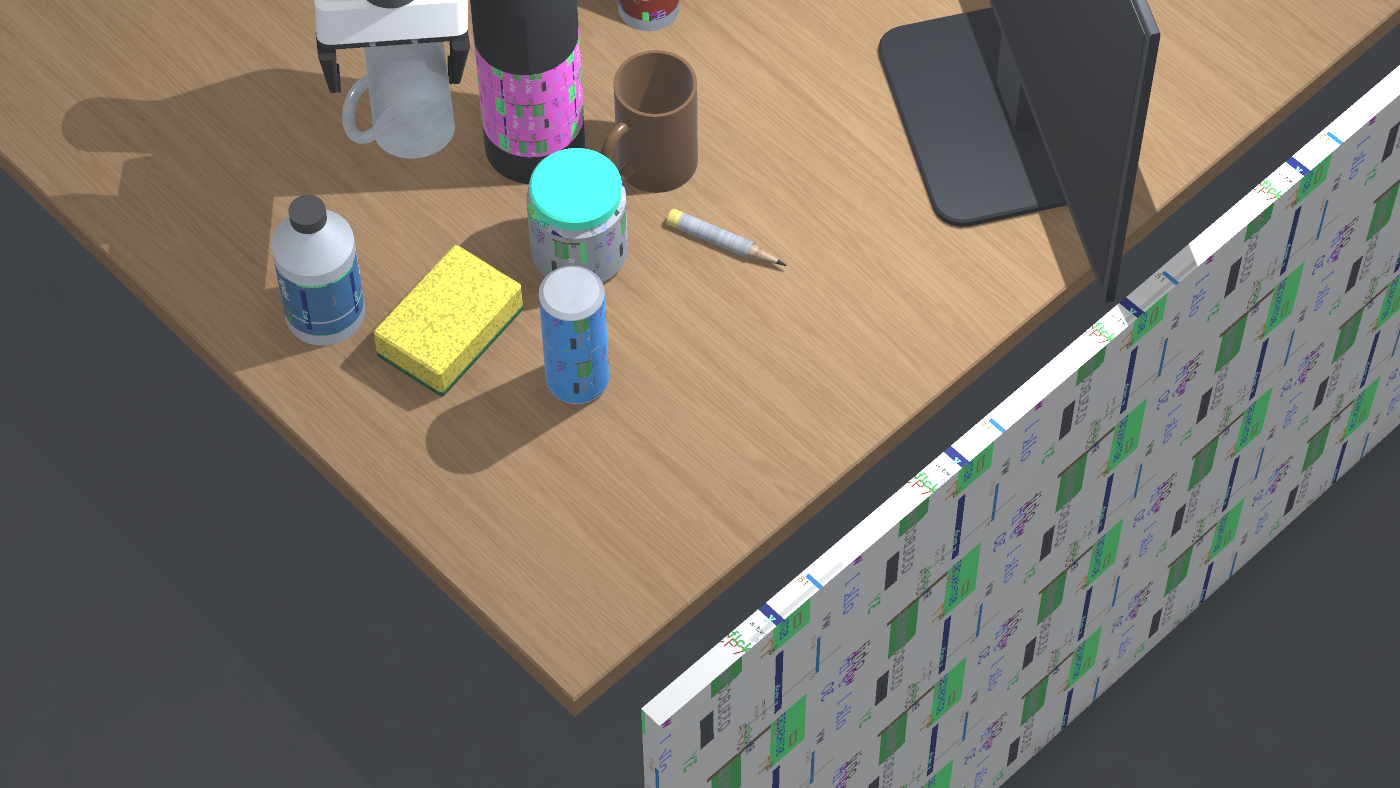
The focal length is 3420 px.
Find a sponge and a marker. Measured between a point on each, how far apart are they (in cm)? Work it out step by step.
Sponge: pixel (448, 320), depth ≈ 284.5 cm
Marker: pixel (719, 236), depth ≈ 291.6 cm
Difference across the image ≈ 23.8 cm
Depth difference = 291.6 − 284.5 = 7.1 cm
Total distance = √(difference across the image² + depth difference²) = √(23.8² + 7.1²) = 24.8 cm
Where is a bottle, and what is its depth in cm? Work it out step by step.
Pixel: (318, 273)
Edge pixels: (277, 277), (357, 262)
Size in the image = √((357 − 277)² + (277 − 262)²) = 81 px
True size ≈ 6.6 cm
Distance from the camera = focal length × true size / size in the image = 3420 × 6.6 / 81 = 278.7 cm
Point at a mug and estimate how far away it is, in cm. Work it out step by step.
Pixel: (404, 100)
Edge pixels: (392, 45), (400, 156)
Size in the image = √((400 − 392)² + (156 − 45)²) = 111 px
True size ≈ 9.0 cm
Distance from the camera = focal length × true size / size in the image = 3420 × 9.0 / 111 = 277.3 cm
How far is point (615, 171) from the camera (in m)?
2.85
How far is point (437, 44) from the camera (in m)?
2.80
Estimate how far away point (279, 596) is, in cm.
343.4
